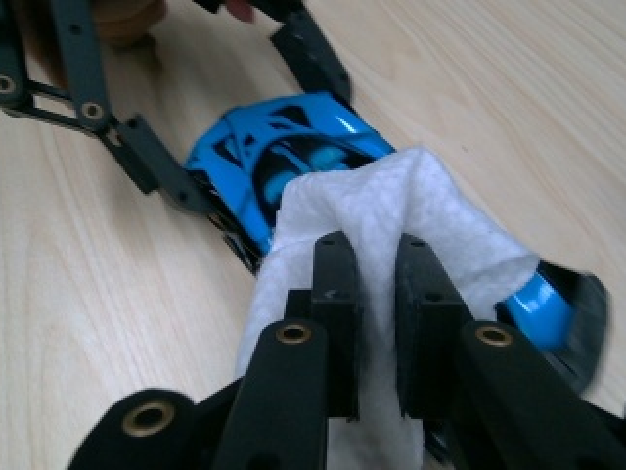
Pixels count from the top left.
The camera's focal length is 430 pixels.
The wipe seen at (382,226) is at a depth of 3 in.
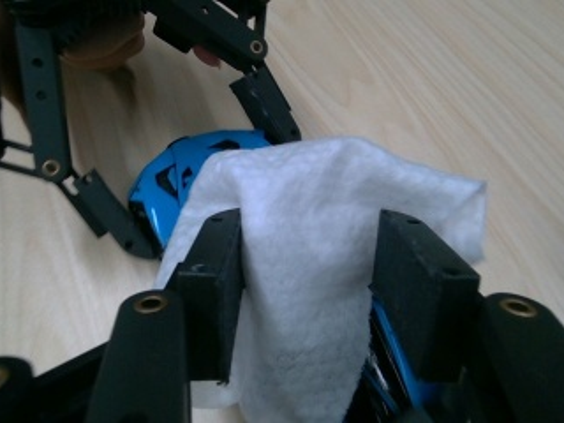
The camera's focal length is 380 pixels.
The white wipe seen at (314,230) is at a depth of 4 in.
